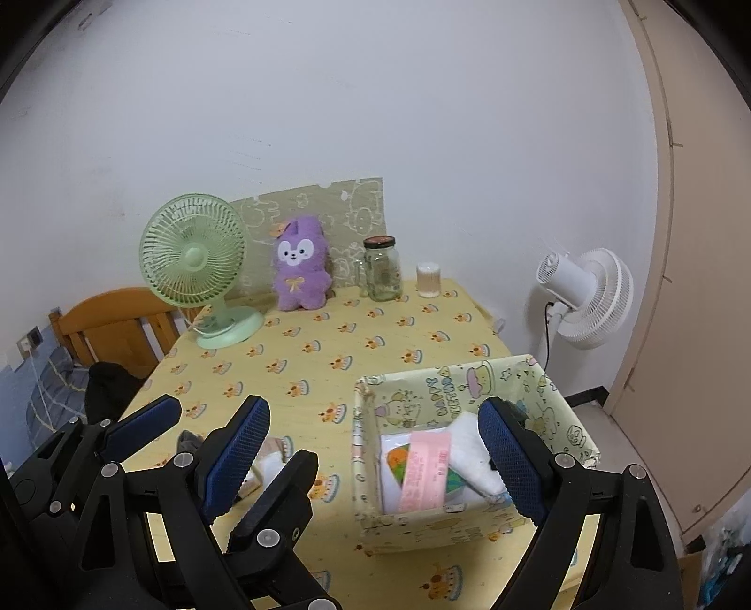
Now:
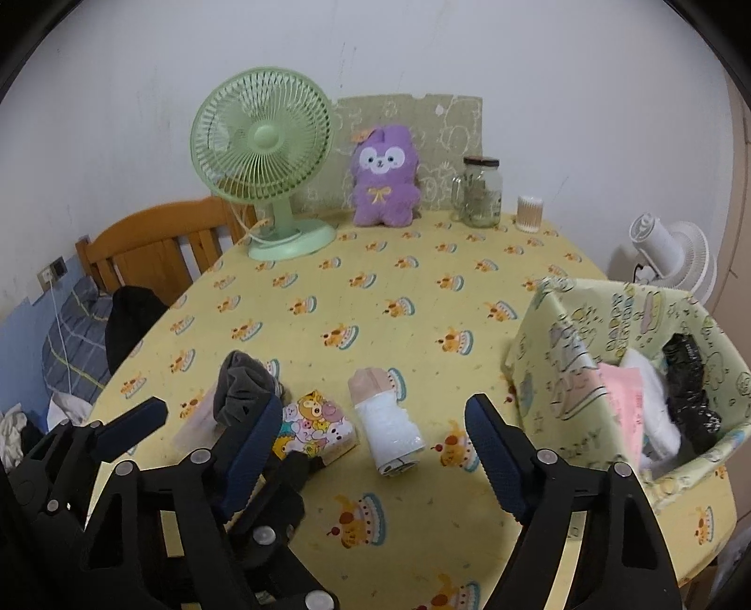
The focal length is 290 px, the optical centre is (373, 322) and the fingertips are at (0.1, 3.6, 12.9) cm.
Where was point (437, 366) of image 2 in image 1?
[316, 433]
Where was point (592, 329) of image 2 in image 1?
[415, 404]
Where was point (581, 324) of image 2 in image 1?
[403, 402]
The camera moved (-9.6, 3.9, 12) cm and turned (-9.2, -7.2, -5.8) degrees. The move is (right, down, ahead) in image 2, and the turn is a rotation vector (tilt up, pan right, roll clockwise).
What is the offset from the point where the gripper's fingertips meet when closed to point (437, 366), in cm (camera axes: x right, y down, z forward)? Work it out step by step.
Match in image 1: (316, 433)
Lens distortion: too large to triangulate
Depth ≈ 25.2 cm
Right of the camera ≈ 5.8 cm
Down from the camera ≈ 4.0 cm
Offset = (right, down, depth) - fingertips = (5.8, 4.0, 25.2) - (0.1, 3.6, 12.9) = (5.7, 0.4, 12.3) cm
Between the fingers? no
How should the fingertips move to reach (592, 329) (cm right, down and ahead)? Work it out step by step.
Match in image 1: (415, 404)
Lens distortion: too large to triangulate
Depth ≈ 17.9 cm
Right of the camera ≈ 17.2 cm
Down from the camera ≈ 0.6 cm
Offset = (right, down, depth) - fingertips = (17.2, 0.6, 17.9) - (0.1, 3.6, 12.9) = (17.1, -3.0, 5.0) cm
Between the fingers? no
